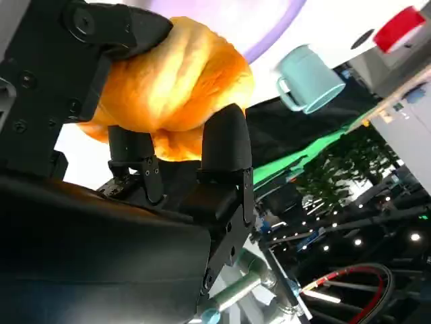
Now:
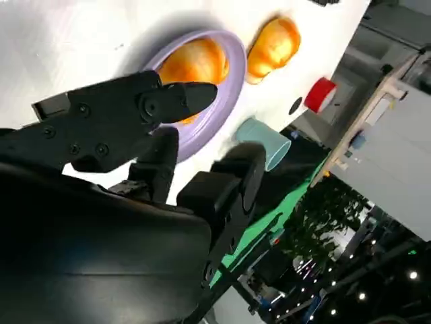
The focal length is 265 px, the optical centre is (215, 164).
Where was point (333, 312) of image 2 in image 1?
[326, 248]
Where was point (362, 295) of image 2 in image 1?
[358, 241]
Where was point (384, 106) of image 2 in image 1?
out of view
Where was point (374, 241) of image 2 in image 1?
[388, 198]
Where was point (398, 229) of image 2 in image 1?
[418, 192]
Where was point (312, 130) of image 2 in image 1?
[367, 72]
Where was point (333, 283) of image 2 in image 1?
[334, 224]
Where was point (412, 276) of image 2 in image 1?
[414, 237]
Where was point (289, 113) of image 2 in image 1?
[352, 48]
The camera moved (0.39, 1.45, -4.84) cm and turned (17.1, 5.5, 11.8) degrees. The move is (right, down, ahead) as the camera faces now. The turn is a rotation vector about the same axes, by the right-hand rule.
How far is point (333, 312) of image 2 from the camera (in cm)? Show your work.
In image 1: (326, 248)
Lens distortion: small
With the camera's turn undone = (326, 248) rotated by (-17.1, -5.5, -11.8) degrees = (335, 315)
Disparity in y = 315 − 312 = 3 px, too small to triangulate
Estimated depth ≈ 511.7 cm
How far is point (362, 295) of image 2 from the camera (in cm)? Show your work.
In image 1: (358, 241)
Lens distortion: small
With the camera's turn undone = (358, 241) rotated by (-17.1, -5.5, -11.8) degrees = (364, 298)
Disparity in y = 298 − 295 = 3 px, too small to triangulate
Estimated depth ≈ 487.9 cm
